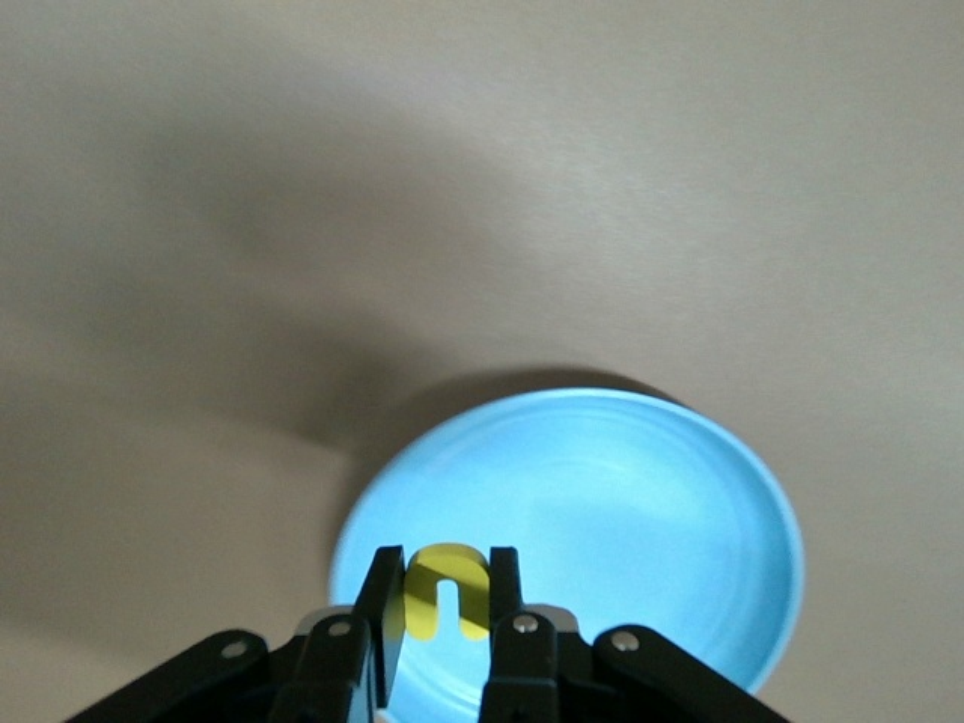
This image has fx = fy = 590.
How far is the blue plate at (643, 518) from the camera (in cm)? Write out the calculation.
Physical size: about 17.7 cm
Opposite edges: (379, 475), (803, 565)
Apparent size = sqrt((803 - 379)^2 + (565 - 475)^2) = 433 px
Depth = focal length * physical size / apparent size = 590 * 17.7 / 433 = 24.1 cm
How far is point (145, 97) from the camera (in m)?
0.20
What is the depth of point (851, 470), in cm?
25.4
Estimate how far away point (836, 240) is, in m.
0.22
